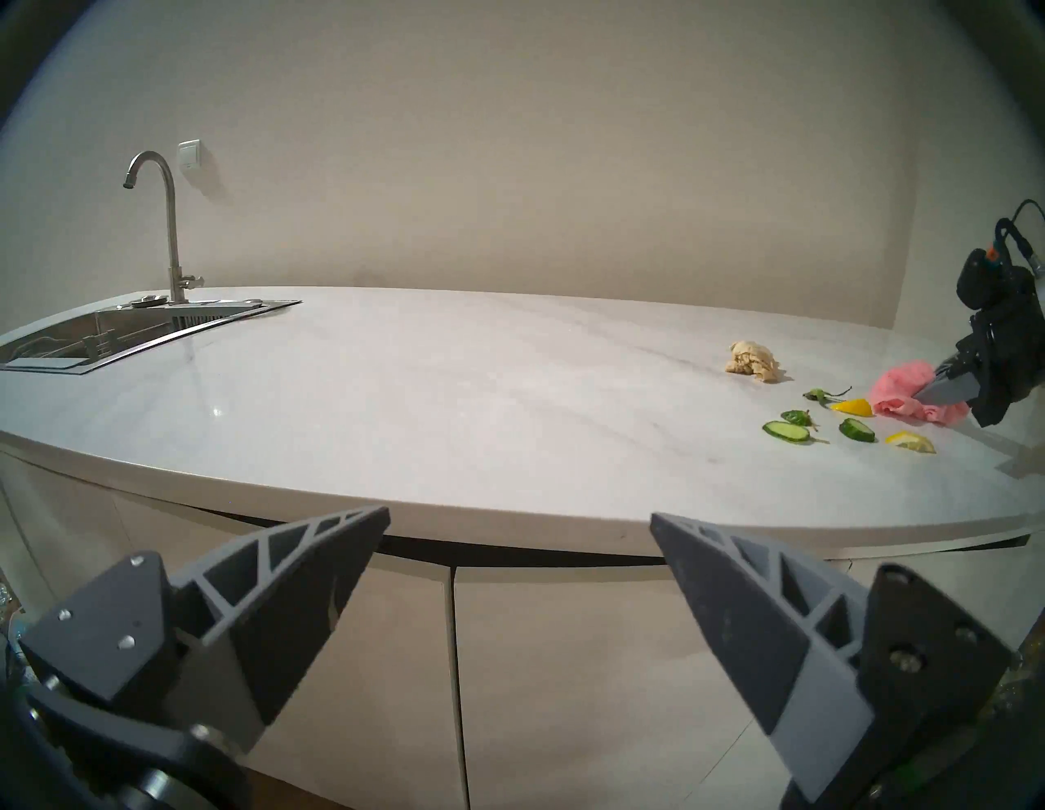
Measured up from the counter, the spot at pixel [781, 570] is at two inches.
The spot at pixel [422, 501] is zero inches above the counter.
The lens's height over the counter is four inches.
